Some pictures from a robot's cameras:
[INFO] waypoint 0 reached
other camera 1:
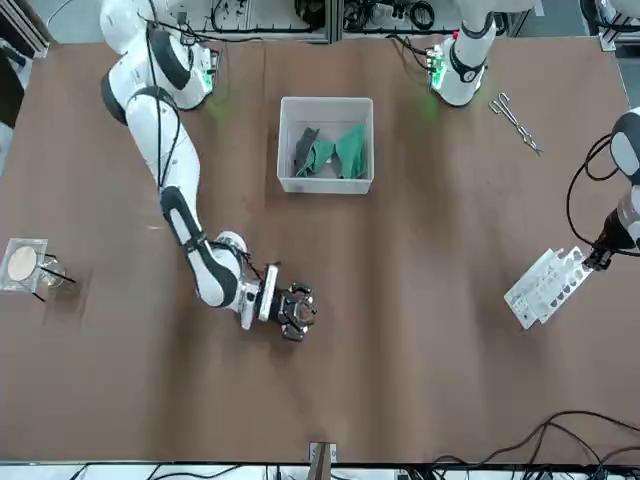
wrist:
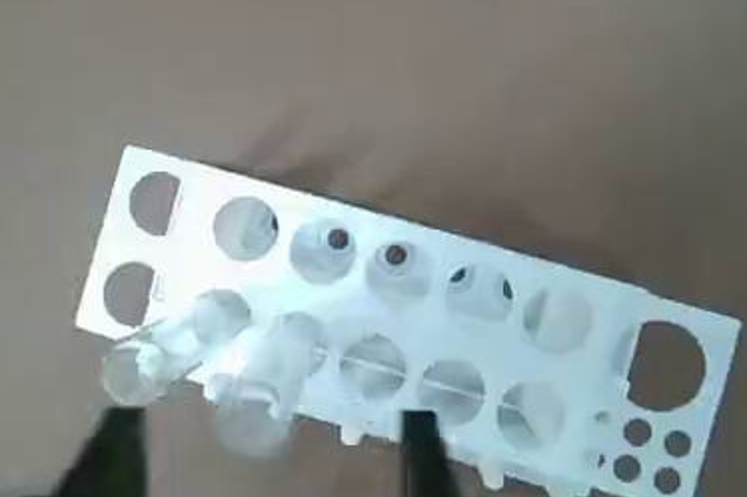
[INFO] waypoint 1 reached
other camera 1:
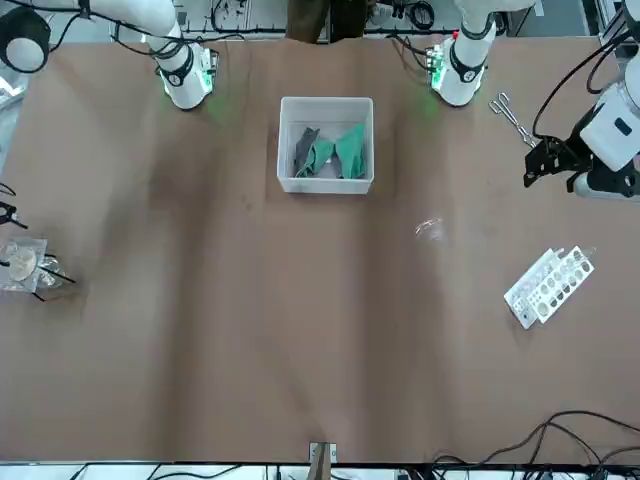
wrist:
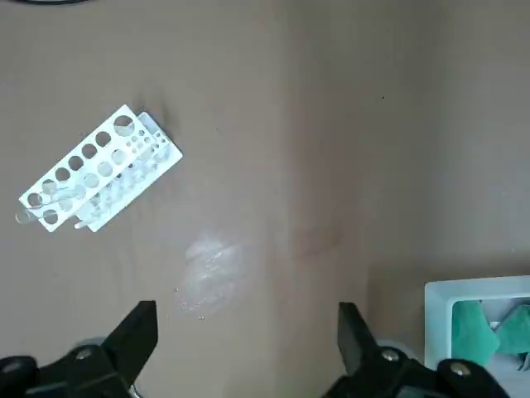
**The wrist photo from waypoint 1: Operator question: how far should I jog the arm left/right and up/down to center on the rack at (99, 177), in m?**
left: 0.249 metres; up: 0.048 metres

